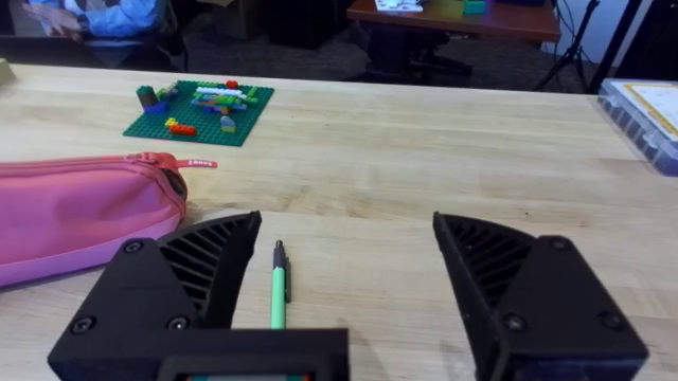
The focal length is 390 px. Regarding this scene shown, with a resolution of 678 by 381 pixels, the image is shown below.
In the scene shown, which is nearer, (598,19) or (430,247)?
(430,247)

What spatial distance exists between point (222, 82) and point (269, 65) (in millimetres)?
2311

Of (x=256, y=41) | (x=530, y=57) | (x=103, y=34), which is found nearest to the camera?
(x=103, y=34)

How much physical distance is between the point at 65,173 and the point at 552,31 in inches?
51.79

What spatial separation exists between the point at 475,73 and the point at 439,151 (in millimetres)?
2467

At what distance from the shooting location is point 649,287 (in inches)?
13.41

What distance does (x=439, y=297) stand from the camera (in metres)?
0.329

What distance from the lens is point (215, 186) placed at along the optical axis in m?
0.435

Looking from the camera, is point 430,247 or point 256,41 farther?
point 256,41

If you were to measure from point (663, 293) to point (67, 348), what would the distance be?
42.3cm

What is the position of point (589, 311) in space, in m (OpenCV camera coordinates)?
(0.069, 0.036, 0.109)

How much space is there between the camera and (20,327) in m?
0.303

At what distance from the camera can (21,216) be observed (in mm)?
306

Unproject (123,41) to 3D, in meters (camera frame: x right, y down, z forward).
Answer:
(-0.811, -0.527, 1.425)

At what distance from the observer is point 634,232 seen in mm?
390

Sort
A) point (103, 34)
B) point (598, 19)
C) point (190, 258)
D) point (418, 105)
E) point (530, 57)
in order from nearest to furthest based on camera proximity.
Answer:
point (190, 258) < point (418, 105) < point (103, 34) < point (598, 19) < point (530, 57)

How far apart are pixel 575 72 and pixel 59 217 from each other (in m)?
2.983

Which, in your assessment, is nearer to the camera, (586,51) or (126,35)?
(126,35)

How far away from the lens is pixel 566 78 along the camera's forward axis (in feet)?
8.247

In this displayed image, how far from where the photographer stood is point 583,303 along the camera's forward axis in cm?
11.2

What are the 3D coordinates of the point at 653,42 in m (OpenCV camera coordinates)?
(1.570, -0.722, 1.968)

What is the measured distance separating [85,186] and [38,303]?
0.344 ft

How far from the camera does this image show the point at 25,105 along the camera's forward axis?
0.567 meters
